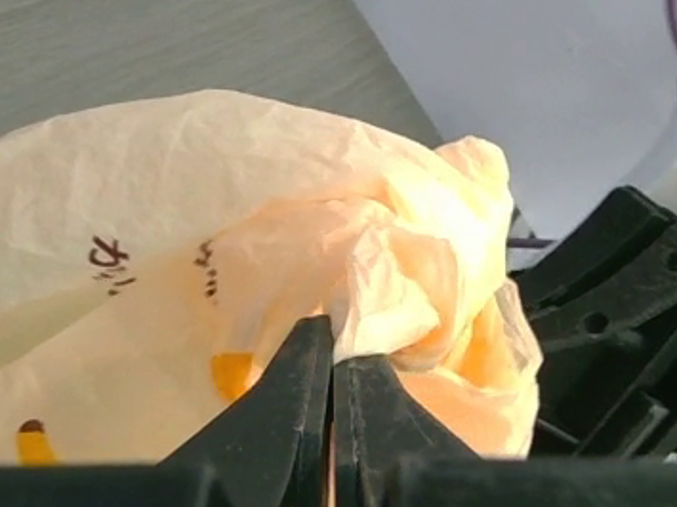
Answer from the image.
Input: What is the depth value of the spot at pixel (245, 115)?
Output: 18.2 centimeters, roughly.
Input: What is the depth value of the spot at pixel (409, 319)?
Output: 15.8 centimeters, roughly.
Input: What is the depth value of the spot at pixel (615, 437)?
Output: 27.2 centimeters, roughly.
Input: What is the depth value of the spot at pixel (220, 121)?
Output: 18.4 centimeters, roughly.
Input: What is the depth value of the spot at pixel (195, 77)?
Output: 55.5 centimeters, roughly.
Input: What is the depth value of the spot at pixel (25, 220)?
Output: 20.5 centimeters, roughly.
